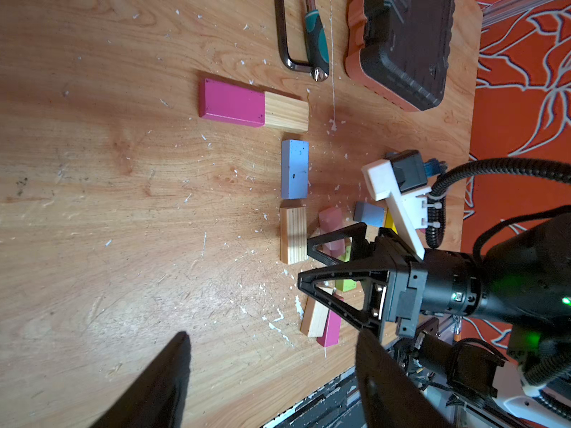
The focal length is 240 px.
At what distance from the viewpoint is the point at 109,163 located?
166mm

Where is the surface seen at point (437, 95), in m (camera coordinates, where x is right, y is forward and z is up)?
(0.229, 0.372, 0.169)

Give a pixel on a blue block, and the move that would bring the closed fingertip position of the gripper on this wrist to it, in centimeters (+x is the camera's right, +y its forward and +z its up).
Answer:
(294, 168), offset (1.5, 16.5, 9.4)

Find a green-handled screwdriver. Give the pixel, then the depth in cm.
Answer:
[316, 40], 25.8 cm

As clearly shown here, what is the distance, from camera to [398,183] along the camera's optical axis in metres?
0.23

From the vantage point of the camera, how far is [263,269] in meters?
0.26

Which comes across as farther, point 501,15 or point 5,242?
point 501,15

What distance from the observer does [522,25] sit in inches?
24.81

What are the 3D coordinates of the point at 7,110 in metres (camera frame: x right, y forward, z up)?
(-0.165, 0.131, 0.057)

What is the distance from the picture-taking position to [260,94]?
22.5 cm

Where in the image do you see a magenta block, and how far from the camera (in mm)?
[230, 105], 207 mm

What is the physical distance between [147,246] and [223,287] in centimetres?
8.1

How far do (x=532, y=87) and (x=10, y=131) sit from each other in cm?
95.2

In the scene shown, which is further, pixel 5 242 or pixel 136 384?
pixel 5 242

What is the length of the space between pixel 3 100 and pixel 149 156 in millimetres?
81

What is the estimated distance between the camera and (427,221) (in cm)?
23.4

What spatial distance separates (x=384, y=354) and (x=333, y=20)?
34.3cm

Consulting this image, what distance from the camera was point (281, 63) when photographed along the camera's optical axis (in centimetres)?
25.3

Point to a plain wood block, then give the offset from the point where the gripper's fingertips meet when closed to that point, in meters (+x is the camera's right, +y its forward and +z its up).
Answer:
[286,112], offset (0.005, 0.151, 0.147)

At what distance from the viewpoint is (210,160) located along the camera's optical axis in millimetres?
214

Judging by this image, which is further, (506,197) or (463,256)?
(506,197)
